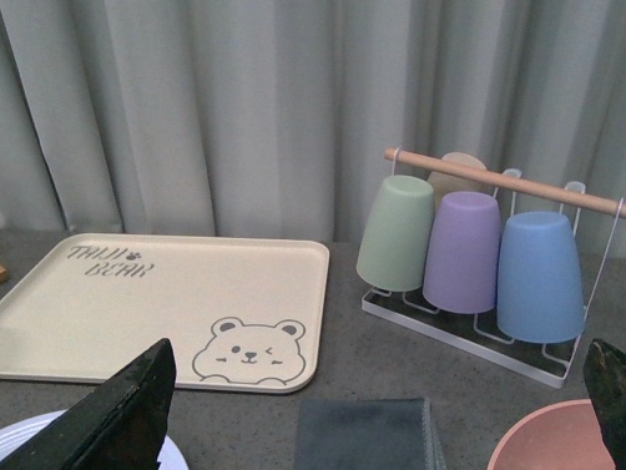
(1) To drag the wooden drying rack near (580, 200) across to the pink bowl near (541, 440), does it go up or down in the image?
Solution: down
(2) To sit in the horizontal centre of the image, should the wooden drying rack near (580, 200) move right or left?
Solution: left
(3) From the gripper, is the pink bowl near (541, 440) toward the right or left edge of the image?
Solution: right
